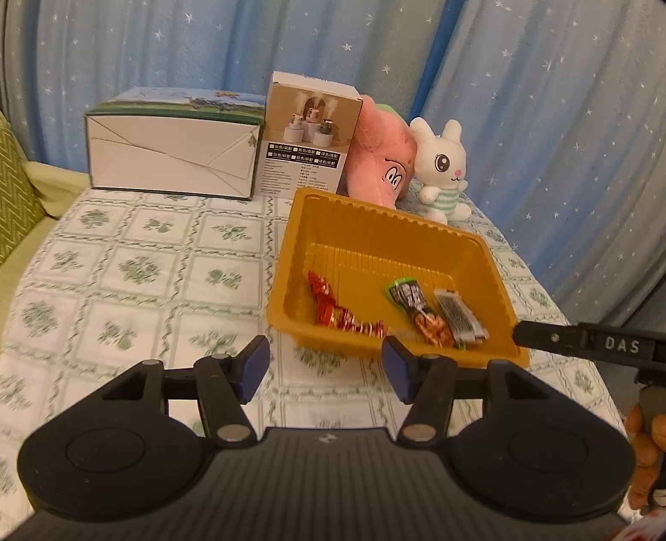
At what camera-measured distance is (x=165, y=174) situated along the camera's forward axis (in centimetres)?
39.6

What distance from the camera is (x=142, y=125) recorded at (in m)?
0.34

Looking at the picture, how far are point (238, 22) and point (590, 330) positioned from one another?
0.82 meters

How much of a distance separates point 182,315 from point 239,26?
0.68 m

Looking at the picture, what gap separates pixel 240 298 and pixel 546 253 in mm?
977

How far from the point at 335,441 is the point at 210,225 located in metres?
0.38

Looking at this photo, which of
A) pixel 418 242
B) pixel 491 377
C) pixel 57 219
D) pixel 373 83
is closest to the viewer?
pixel 491 377

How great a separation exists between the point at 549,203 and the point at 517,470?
940 mm

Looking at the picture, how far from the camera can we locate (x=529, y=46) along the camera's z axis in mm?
502

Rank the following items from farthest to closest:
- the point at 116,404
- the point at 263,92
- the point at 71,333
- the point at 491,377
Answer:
the point at 263,92, the point at 71,333, the point at 491,377, the point at 116,404

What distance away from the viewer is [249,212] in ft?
1.43

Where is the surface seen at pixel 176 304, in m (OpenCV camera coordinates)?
(-0.157, 0.034, 0.290)

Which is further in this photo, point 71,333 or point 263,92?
point 263,92

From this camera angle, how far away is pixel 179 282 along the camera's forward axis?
0.31 m

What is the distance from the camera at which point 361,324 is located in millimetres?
317

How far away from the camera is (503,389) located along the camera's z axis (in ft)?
0.24

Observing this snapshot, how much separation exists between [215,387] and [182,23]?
800 millimetres

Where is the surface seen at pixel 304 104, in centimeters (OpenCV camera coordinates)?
(-3.8, -22.7, 39.1)

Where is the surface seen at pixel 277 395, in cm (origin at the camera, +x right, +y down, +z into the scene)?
(-4.7, 10.9, 25.6)

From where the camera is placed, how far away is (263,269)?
359 mm

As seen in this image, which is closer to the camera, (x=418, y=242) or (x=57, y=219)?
(x=418, y=242)

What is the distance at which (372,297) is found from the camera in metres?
0.37

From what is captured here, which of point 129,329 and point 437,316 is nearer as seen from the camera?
point 129,329
